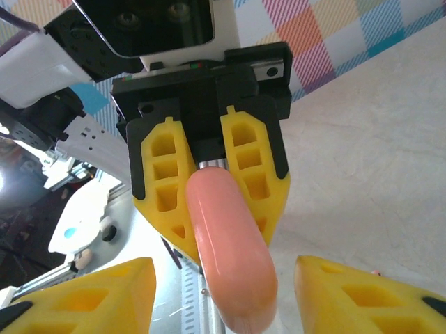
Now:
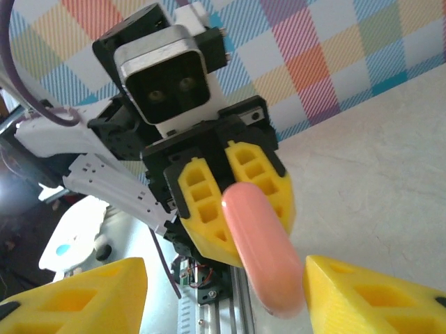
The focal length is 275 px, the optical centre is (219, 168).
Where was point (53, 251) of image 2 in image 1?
[61, 235]
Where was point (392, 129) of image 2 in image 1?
[388, 90]
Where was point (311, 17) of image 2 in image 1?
out of view
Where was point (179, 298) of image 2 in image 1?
[180, 268]
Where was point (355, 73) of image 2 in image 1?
[350, 35]
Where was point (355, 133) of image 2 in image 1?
[350, 98]
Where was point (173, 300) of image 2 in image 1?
[177, 272]
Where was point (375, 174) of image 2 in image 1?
[370, 137]
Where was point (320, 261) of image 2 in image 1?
on the gripper
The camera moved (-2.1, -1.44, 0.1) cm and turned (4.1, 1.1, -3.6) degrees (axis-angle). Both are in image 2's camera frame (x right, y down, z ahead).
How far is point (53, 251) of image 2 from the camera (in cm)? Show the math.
Same point in image 1: (61, 235)
Lens distortion: small
Corrected for the turn = (61, 235) rotated by (-4.1, -1.1, 3.6) degrees = (46, 247)
Disparity in x = 46 − 53 = -7 px, too small to triangulate
Depth by eye ≈ 80.6 cm
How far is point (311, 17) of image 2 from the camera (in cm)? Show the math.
Same point in image 1: out of view, so can't triangulate
Depth by eye ≈ 58.9 cm
